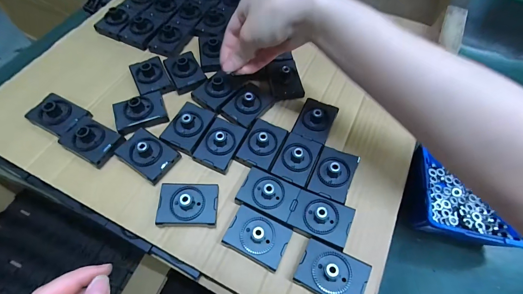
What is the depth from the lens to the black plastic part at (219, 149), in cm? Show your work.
Edges: (231, 123), (207, 167)
Actual span across the line of sight ≈ 5.6 cm
Span in the image = √((231 - 207)² + (167 - 123)²) = 50 px
Focal length ≈ 270 px
Distance = focal length × actual span / span in the image = 270 × 5.6 / 50 = 30.2 cm
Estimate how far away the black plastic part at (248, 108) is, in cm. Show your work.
Edges: (230, 121), (267, 84)
Actual span across the line of sight ≈ 6.4 cm
Span in the image = √((267 - 230)² + (121 - 84)²) = 52 px
Distance = focal length × actual span / span in the image = 270 × 6.4 / 52 = 33.2 cm
